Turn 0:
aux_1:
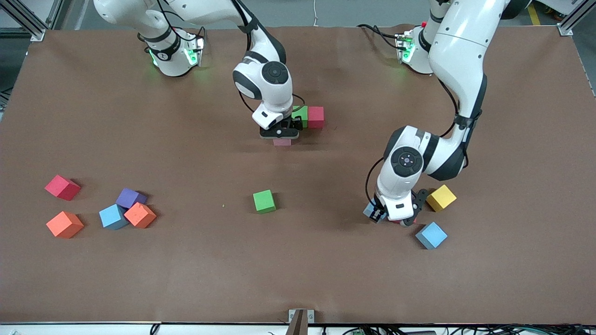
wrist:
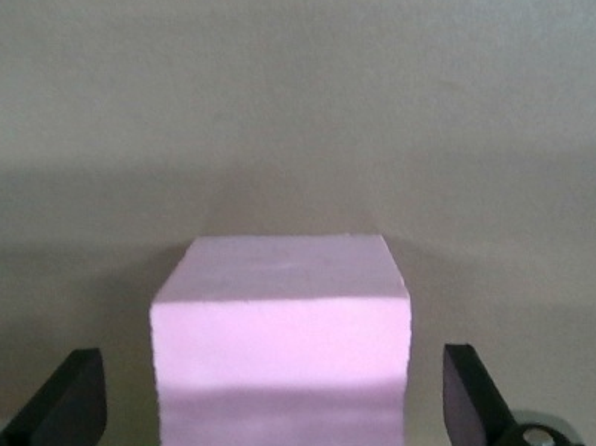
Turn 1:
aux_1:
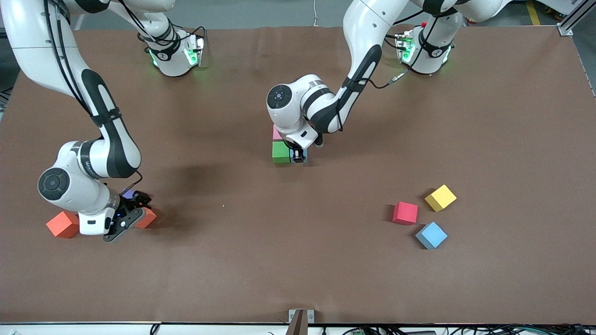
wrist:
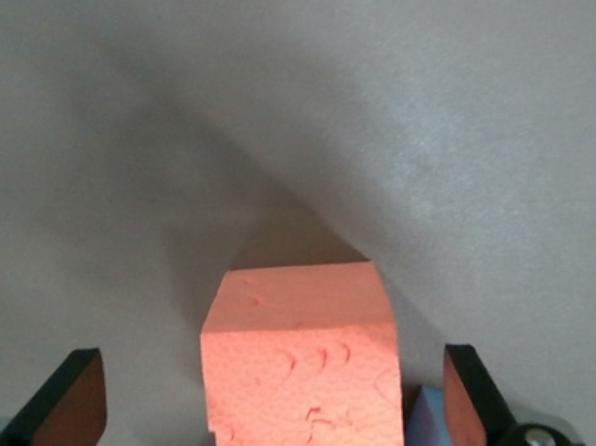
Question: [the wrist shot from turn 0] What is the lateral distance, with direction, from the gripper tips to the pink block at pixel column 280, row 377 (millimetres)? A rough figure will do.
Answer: To be in line with the pink block at pixel column 280, row 377, the fingertips should slide 3 millimetres to the right.

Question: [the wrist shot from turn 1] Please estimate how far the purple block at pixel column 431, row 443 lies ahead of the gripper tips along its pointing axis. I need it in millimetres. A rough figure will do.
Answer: Looking down the gripper's axis, the fingertips are behind the purple block at pixel column 431, row 443 by 30 millimetres.

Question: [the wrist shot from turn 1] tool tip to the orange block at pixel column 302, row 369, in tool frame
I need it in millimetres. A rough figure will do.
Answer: In gripper coordinates, the offset from the fingertips to the orange block at pixel column 302, row 369 is 8 millimetres to the right, 6 millimetres down and 4 millimetres forward.

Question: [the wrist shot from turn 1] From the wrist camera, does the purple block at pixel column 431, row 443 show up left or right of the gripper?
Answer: Horizontally, the purple block at pixel column 431, row 443 is offset from the gripper to the right.

